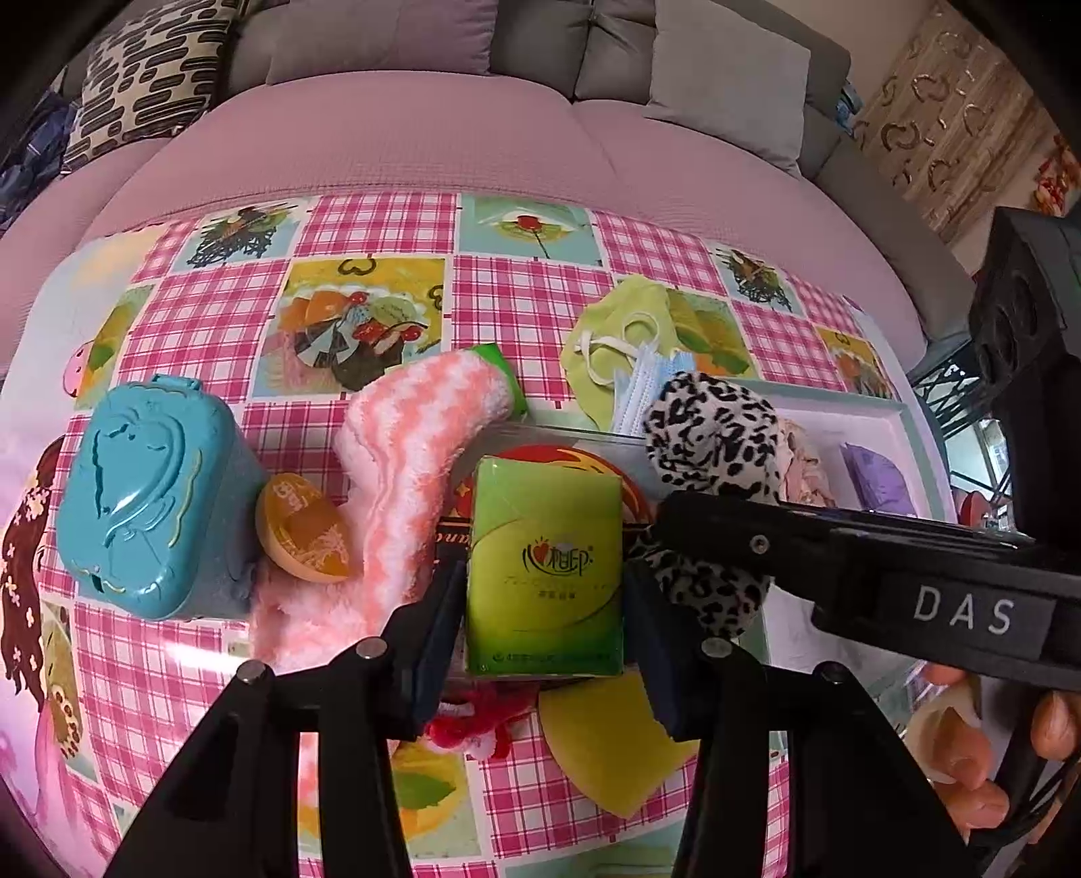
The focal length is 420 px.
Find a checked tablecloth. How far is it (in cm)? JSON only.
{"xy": [379, 223], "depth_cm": 26.6}
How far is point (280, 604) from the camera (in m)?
0.145
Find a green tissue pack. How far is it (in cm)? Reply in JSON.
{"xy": [546, 568], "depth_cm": 11.3}
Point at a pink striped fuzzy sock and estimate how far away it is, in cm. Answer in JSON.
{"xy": [413, 460], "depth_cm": 12.7}
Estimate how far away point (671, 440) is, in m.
0.137
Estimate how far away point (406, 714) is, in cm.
6.6
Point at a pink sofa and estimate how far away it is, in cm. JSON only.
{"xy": [406, 136], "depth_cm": 35.5}
